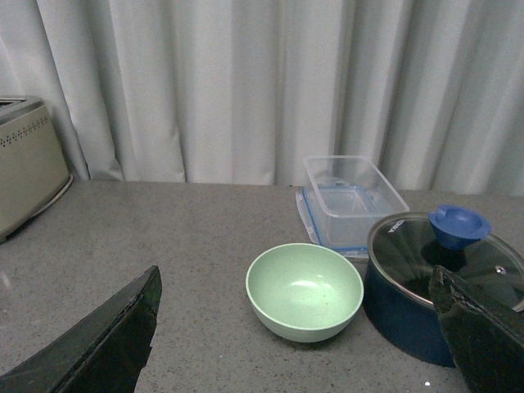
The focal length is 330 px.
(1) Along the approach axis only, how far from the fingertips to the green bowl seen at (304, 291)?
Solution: 9.6 in
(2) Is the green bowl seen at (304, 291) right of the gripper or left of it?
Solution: Right
